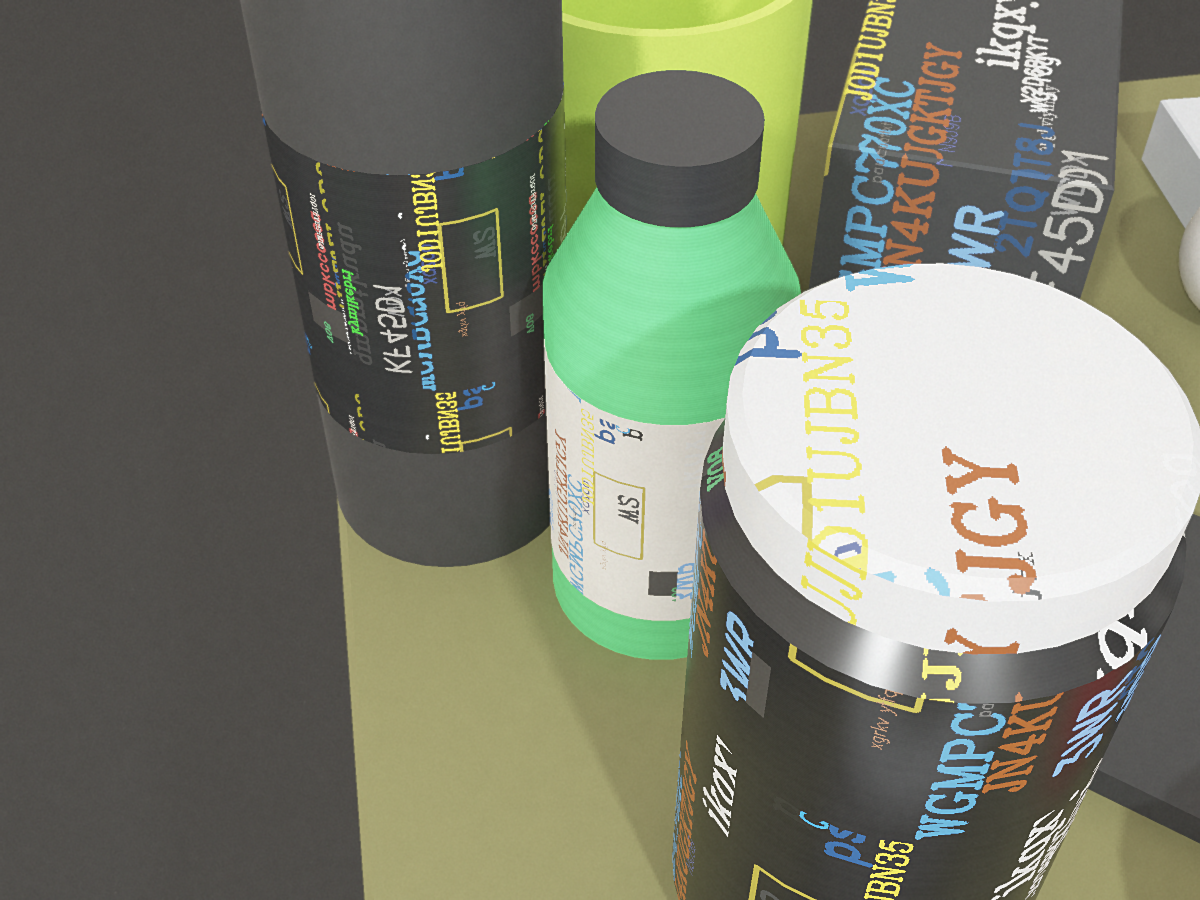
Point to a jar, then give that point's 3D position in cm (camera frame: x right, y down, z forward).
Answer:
(922, 587), at (3.9, 1.7, 17.8)

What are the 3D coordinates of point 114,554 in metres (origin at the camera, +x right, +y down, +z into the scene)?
(-0.508, 0.109, 1.521)

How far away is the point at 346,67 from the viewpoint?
25.3 cm

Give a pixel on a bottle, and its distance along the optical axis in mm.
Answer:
(651, 347), 266 mm

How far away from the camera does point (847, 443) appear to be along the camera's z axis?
7.57 inches

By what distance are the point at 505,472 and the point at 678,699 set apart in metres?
0.065

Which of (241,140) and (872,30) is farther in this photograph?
(241,140)

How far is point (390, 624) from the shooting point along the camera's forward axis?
0.340m

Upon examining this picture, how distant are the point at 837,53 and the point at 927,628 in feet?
6.970

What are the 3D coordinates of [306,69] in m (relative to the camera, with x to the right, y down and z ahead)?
(-0.052, -0.067, 0.256)

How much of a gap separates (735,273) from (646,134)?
0.030 metres

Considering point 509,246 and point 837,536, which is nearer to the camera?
point 837,536

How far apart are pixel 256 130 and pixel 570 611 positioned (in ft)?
6.048

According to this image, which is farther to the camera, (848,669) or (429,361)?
(429,361)

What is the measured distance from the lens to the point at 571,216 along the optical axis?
356mm

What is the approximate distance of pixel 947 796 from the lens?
20.5cm

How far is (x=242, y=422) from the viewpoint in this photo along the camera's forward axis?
5.426 ft

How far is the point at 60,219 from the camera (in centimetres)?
191.0

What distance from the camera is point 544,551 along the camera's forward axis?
1.165 ft
